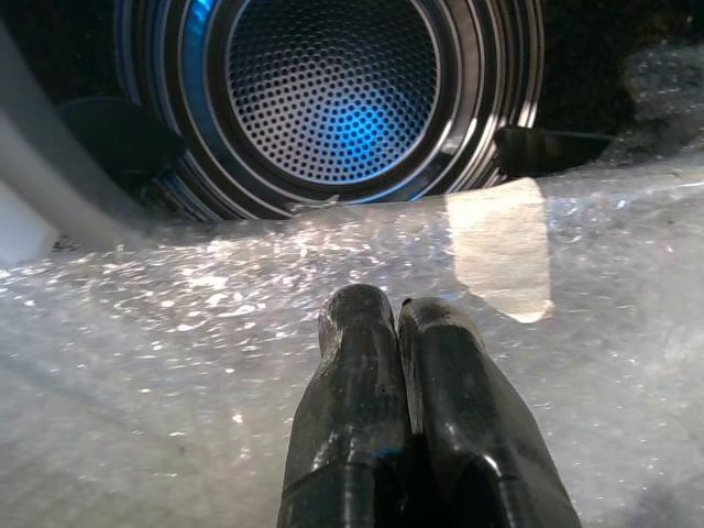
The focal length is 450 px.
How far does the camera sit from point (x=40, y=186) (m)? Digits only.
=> 0.158
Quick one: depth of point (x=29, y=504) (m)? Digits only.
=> 0.154
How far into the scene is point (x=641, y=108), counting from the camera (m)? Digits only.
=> 0.247
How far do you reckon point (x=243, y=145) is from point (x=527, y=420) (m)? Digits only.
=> 0.682
